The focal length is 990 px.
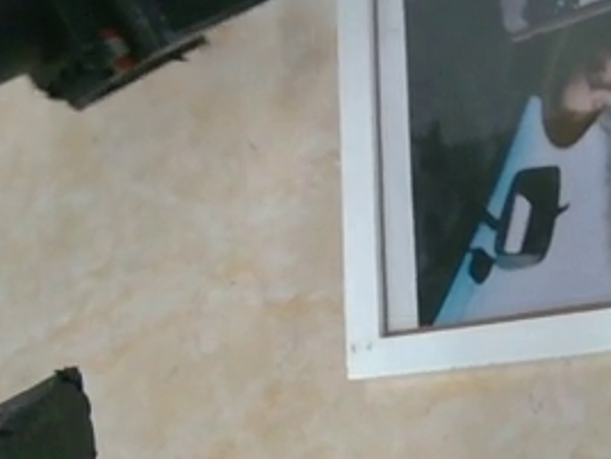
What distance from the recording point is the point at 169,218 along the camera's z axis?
632 mm

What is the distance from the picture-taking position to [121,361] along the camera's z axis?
624 millimetres

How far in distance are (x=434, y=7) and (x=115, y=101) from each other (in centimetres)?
23.3

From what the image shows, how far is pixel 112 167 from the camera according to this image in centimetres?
66.6

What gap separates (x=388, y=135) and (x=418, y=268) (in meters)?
0.081

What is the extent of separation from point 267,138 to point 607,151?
0.210m

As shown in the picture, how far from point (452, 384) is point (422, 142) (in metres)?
0.136

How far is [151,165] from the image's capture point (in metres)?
0.650

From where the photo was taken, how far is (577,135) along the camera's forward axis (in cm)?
50.3

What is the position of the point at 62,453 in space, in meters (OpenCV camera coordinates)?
(-0.032, 0.030, 0.135)

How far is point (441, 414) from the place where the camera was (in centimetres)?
50.6

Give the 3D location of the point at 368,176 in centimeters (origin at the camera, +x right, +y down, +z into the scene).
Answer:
(3.7, -3.0, 56.1)

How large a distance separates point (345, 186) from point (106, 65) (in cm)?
17.0

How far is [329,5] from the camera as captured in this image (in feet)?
1.991

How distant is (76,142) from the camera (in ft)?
2.264

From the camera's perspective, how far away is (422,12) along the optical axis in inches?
22.44

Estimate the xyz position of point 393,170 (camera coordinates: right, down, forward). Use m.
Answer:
(0.051, -0.033, 0.556)
